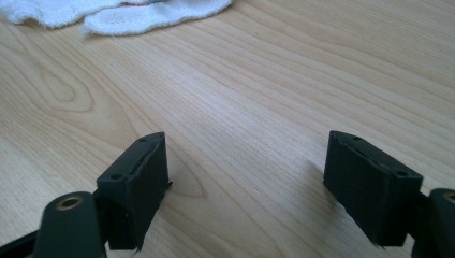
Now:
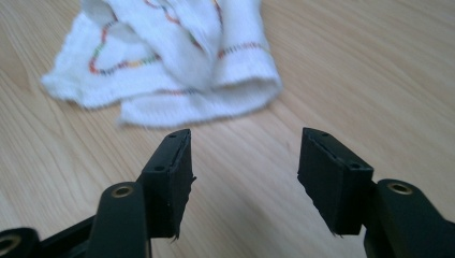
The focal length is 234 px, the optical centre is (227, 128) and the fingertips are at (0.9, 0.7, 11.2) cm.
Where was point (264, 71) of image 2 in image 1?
out of view
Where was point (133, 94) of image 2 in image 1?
[96, 8]
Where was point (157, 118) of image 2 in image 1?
[123, 27]
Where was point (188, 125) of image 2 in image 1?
[154, 29]
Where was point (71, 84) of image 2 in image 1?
[28, 3]
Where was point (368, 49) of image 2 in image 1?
out of view
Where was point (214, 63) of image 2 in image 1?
out of view
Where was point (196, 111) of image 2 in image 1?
[162, 16]
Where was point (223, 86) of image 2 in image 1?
out of view
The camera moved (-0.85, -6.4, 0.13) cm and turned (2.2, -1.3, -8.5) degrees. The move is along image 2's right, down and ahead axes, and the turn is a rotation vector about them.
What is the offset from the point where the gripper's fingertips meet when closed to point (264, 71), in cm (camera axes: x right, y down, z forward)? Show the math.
In image 1: out of view, so can't triangulate
Estimated depth ≈ 16.6 cm
Right of the camera = (x - centre x) * depth / focal length = (264 - 227) * 16.6 / 234 = 2.6 cm
Down from the camera = (y - centre y) * depth / focal length = (71 - 128) * 16.6 / 234 = -4.0 cm
Offset = (right, down, depth) - fingertips = (2.6, -4.0, 16.6) - (0.9, 0.7, 11.2) = (1.7, -4.7, 5.4) cm
Between the fingers? no
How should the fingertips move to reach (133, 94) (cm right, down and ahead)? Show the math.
In image 1: (96, 8)
Lens distortion: small
Without the rotation = (96, 8) rotated by (-2.2, 1.3, 8.5) degrees = (123, 3)
Disparity in y = 3 - 94 = -91 px
Pixels from centre = 3 - 128 = -125 px
Depth = (focal length * move down - pixels from centre * move ahead) / disparity = (234 * (-6.4) - (-125) * 0.13) / (-91) = (-1497.6 - (-16.25)) / (-91) = -1481.35 / (-91) = 16.3 cm
Right of the camera = (x - centre x) * depth / focal length = (133 - 227) * 16.3 / 234 = -6.5 cm
Down from the camera = (y - centre y) * depth / focal length = (94 - 128) * 16.3 / 234 = -2.4 cm
Offset = (right, down, depth) - fingertips = (-6.5, -2.4, 16.3) - (0.9, 0.7, 11.2) = (-7.4, -3.1, 5.1) cm
Between the fingers? no
